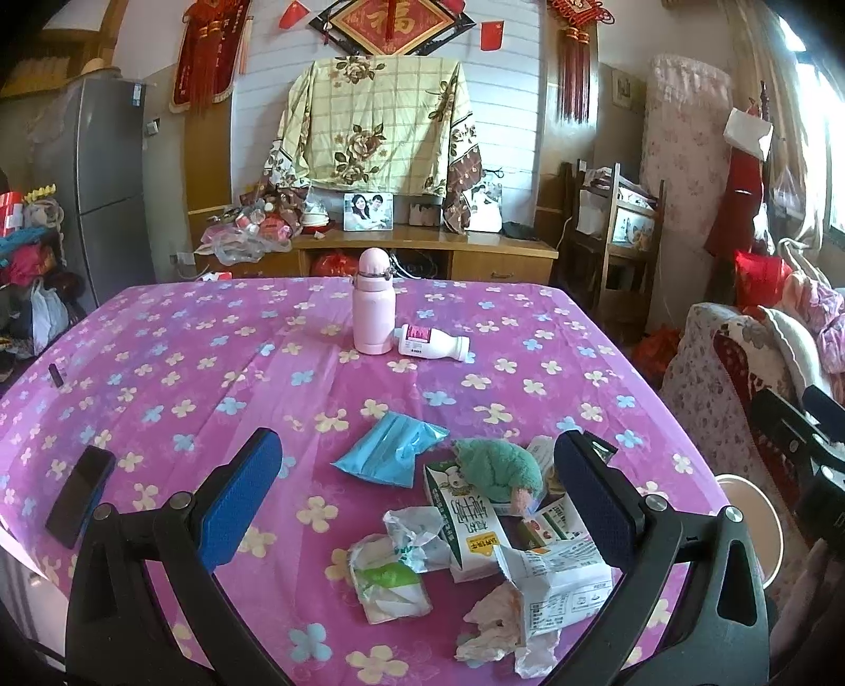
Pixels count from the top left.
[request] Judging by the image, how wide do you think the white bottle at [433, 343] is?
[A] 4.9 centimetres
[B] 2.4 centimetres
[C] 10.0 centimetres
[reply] [A] 4.9 centimetres
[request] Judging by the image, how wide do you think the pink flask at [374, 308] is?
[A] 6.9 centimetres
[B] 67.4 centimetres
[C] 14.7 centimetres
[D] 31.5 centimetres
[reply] [A] 6.9 centimetres
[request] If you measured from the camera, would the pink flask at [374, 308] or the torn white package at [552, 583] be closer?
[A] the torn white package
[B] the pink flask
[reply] [A] the torn white package
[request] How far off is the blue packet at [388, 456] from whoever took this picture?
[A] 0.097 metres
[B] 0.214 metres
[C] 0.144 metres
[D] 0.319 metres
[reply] [D] 0.319 metres
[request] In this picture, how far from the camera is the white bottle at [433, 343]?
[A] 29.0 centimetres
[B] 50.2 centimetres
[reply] [B] 50.2 centimetres
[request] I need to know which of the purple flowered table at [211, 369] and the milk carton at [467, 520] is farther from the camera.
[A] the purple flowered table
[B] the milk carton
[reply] [A] the purple flowered table
